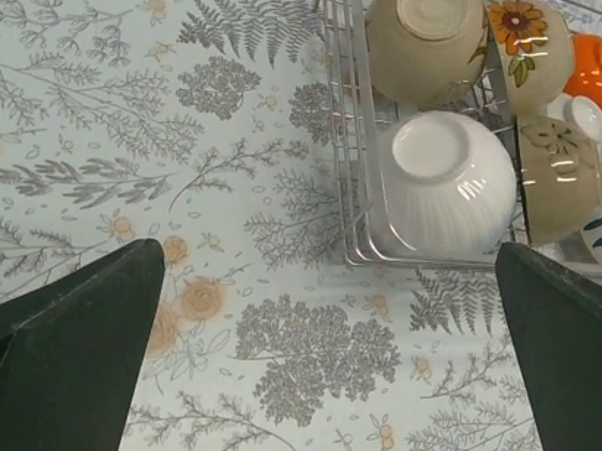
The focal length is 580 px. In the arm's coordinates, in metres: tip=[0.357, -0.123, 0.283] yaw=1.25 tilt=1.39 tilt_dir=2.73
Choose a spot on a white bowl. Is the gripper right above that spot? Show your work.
White bowl: pixel (448, 172)
Spot straight below the gripper: (138, 390)
Error right in the picture: about 0.153 m
Error up in the picture: about 0.130 m
Picture right, in the arm's axes = (cos(yaw), sin(yaw)) = (cos(1.25), sin(1.25)) = (0.315, 0.949)
Picture up, in the arm's axes = (-sin(yaw), cos(yaw)) = (-0.949, 0.315)
Move = error right * picture right + error up * picture up = 0.153 * (0.315, 0.949) + 0.130 * (-0.949, 0.315) = (-0.075, 0.186) m
Target = tip + move = (0.357, -0.123) + (-0.075, 0.186) = (0.282, 0.063) m
Distance to move = sqrt((-0.075)^2 + 0.186^2) = 0.201 m
Lined up (within 0.02 m)? 0.201 >= 0.02, so no
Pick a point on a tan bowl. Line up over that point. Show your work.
Tan bowl: pixel (561, 182)
Spot straight below the gripper: (138, 390)
Error right in the picture: about 0.263 m
Error up in the picture: about 0.151 m
Picture right, in the arm's axes = (cos(yaw), sin(yaw)) = (cos(1.25), sin(1.25)) = (0.315, 0.949)
Picture up, in the arm's axes = (-sin(yaw), cos(yaw)) = (-0.949, 0.315)
Move = error right * picture right + error up * picture up = 0.263 * (0.315, 0.949) + 0.151 * (-0.949, 0.315) = (-0.060, 0.297) m
Target = tip + move = (0.357, -0.123) + (-0.060, 0.297) = (0.297, 0.174) m
Distance to move = sqrt((-0.060)^2 + 0.297^2) = 0.303 m
Already lined up (within 0.02 m)? 0.303 >= 0.02, so no
